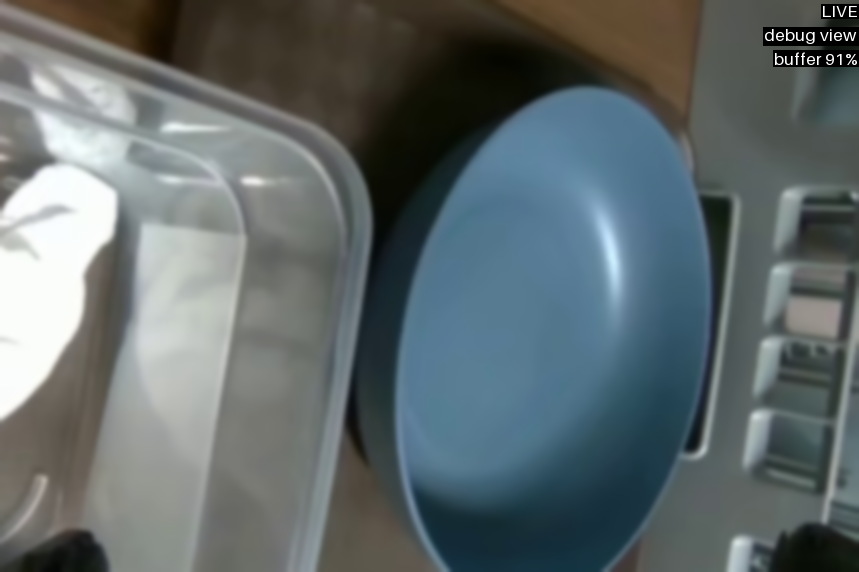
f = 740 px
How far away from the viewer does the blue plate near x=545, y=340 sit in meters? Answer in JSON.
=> {"answer_m": 0.342}
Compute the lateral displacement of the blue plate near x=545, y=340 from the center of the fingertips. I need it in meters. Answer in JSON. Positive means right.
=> {"right_m": 0.051}
